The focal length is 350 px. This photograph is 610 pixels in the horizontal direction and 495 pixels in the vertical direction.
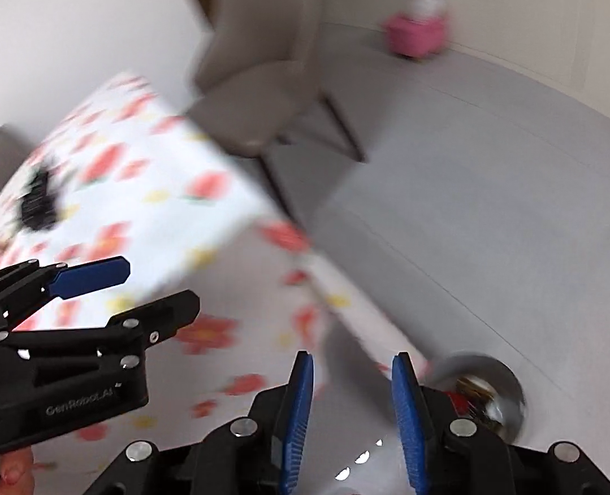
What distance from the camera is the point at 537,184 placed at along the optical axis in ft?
3.257

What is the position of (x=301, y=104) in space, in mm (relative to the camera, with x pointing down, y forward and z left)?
(-391, 899, 19)

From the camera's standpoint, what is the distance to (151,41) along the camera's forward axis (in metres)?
1.118

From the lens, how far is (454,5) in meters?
1.358

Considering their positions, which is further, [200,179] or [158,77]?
[158,77]

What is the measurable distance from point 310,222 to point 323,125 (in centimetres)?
55.6

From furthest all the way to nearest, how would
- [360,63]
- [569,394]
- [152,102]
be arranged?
1. [360,63]
2. [569,394]
3. [152,102]

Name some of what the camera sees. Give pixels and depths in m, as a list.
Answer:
- beige chair [261,53]: 1.070 m

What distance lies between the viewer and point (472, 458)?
2.32 inches

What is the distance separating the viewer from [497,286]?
863 mm

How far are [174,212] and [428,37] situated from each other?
178.3 cm

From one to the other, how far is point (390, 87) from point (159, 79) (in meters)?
1.059

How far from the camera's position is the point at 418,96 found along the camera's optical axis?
4.699 feet

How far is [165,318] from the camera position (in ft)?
0.507

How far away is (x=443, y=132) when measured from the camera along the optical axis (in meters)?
1.258

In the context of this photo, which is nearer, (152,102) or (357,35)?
(152,102)

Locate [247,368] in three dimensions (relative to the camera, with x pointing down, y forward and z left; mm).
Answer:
(117, 324, 58)

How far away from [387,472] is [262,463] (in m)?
0.843
